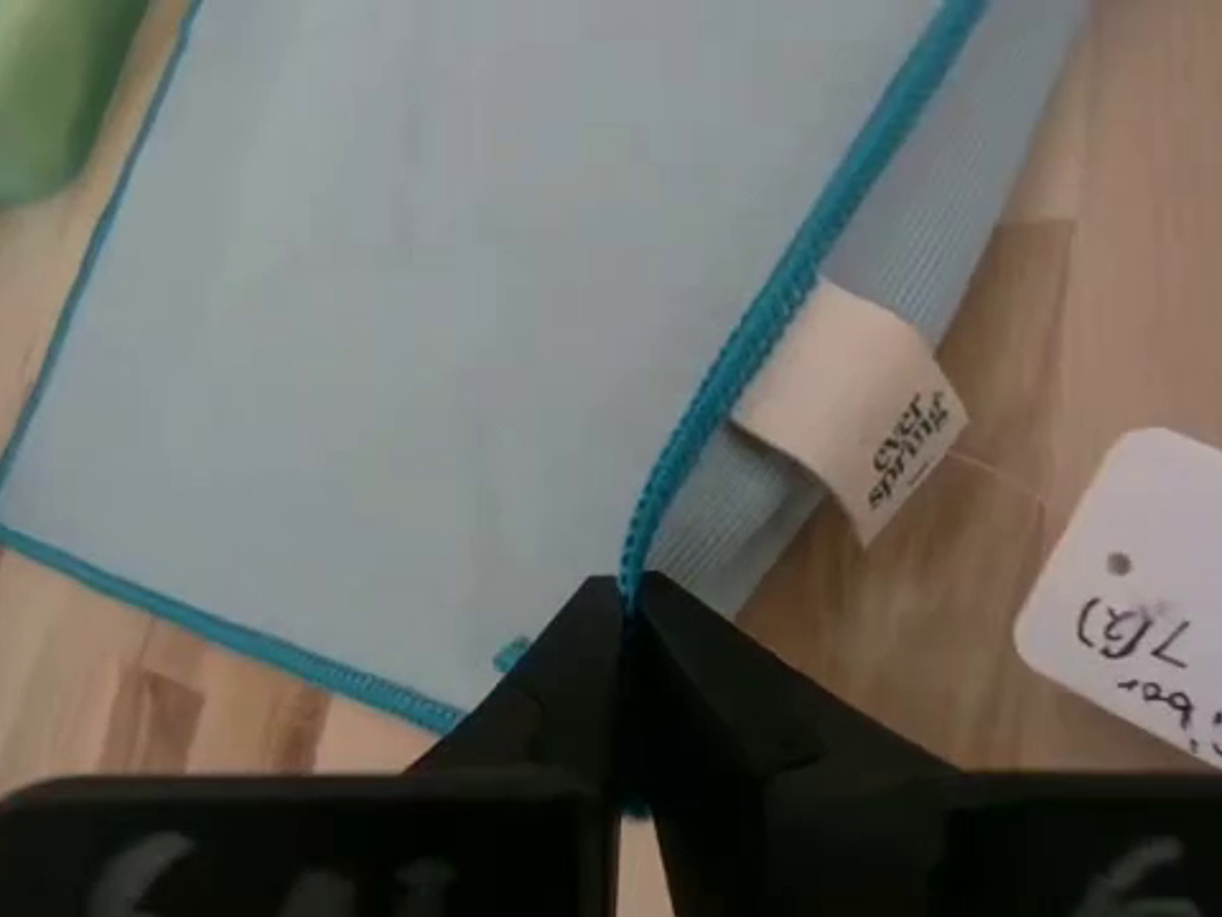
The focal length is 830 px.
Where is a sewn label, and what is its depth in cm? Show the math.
Position in the image: (851, 403)
Edge pixels: (779, 341), (930, 471)
Span in pixels = √((930 - 779)² + (471 - 341)²) = 199 px
True span ≈ 3.1 cm
Depth = focal length · true span / span in pixels = 830 · 3.1 / 199 = 12.9 cm
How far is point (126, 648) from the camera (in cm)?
23.2
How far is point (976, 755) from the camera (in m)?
0.117
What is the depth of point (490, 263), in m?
0.196
